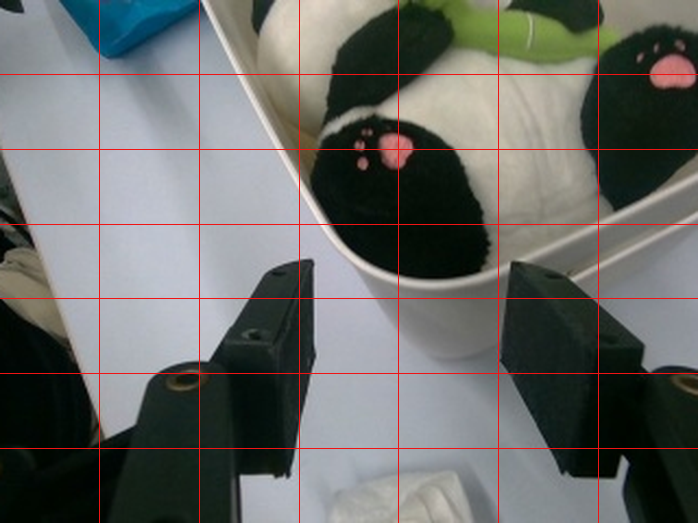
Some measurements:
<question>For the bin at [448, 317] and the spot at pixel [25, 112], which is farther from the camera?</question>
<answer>spot at pixel [25, 112]</answer>
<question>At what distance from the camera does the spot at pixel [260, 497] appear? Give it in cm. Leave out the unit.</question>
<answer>25.2</answer>
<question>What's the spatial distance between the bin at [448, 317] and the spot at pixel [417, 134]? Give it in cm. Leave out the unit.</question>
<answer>6.2</answer>
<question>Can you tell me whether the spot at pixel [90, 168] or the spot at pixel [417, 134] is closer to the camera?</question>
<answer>spot at pixel [417, 134]</answer>
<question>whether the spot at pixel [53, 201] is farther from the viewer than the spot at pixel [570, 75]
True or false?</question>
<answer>True</answer>
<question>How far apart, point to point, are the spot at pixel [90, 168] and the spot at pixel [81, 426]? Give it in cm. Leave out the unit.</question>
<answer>22.4</answer>
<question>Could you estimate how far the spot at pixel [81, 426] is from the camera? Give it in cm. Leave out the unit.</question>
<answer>41.9</answer>
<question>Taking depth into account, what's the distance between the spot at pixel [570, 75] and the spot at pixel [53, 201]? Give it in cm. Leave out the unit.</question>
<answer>35.7</answer>
